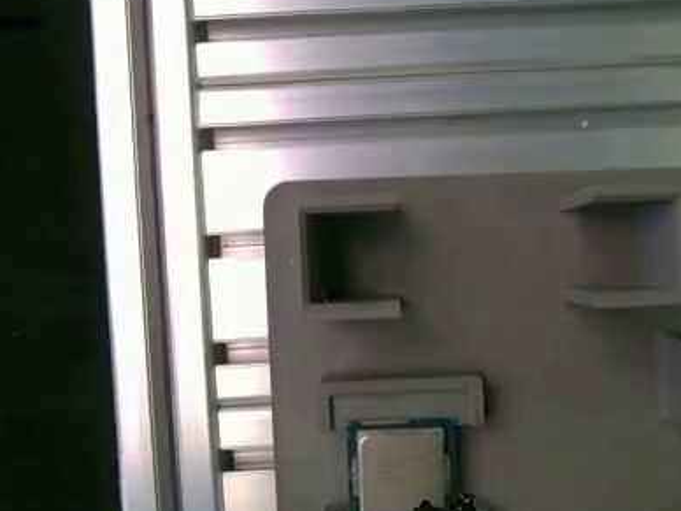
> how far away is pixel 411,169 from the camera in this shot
26cm.
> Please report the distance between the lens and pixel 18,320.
115cm.
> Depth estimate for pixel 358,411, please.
24cm.
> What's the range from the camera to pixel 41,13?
115cm.
